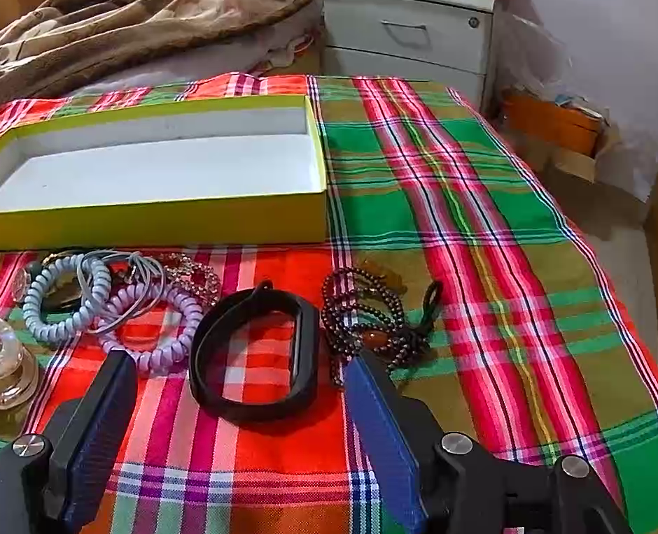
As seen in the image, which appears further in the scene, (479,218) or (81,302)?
(479,218)

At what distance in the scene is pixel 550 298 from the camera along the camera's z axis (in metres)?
0.219

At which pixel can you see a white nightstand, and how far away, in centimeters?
[411,27], 82.0 centimeters

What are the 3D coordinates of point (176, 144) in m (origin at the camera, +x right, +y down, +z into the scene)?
(-0.124, -0.102, 0.329)

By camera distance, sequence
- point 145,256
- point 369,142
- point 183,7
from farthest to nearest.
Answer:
point 183,7
point 369,142
point 145,256

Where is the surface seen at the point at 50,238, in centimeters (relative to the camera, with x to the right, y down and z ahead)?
(-16.6, -1.6, 22.0)

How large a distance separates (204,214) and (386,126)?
0.211 meters

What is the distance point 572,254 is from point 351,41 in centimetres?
83.1

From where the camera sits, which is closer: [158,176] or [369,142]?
[158,176]

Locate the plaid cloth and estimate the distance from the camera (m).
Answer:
(453, 203), 0.281 m

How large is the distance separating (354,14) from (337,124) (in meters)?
0.652

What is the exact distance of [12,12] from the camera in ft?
4.420

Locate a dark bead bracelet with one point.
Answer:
(371, 318)

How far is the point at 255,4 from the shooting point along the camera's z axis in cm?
80.8

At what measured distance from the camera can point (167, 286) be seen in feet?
0.660

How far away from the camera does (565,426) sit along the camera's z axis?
6.40 inches

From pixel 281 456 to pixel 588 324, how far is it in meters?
0.174

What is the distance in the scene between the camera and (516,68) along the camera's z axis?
1.006 m

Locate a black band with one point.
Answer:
(257, 357)

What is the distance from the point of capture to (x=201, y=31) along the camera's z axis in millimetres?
688

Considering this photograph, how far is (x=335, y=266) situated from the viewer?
23.1cm
